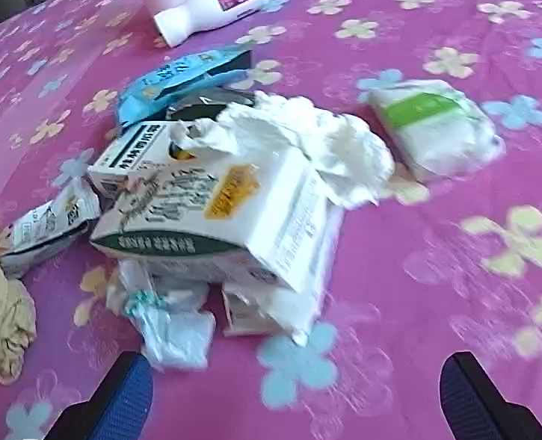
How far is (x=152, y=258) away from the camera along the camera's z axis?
0.668 feet

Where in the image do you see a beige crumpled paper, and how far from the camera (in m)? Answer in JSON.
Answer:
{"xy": [1, 315], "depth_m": 0.216}

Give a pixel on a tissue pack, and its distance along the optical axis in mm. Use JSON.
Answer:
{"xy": [435, 121], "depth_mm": 234}

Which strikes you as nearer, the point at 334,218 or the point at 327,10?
the point at 334,218

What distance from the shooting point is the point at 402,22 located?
0.354 metres

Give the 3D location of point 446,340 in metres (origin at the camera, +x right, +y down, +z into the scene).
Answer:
(0.073, 0.050, 0.179)

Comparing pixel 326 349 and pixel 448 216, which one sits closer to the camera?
pixel 326 349

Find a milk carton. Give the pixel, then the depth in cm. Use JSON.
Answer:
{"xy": [226, 218], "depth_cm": 17.3}

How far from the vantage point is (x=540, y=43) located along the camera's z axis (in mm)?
291

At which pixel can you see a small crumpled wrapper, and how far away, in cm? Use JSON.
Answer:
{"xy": [173, 323], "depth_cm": 19.3}

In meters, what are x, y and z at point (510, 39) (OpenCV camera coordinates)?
(0.183, -0.142, 0.303)

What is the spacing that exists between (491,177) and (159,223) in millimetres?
170

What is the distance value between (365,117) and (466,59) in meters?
0.098

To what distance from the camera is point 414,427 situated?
159 mm

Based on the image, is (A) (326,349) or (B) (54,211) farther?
(B) (54,211)

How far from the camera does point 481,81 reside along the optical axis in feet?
0.913

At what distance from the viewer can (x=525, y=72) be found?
273 mm

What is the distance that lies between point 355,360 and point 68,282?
0.182 meters

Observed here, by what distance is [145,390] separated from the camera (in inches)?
4.34

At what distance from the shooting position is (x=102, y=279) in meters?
0.258

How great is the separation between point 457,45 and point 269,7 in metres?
0.211
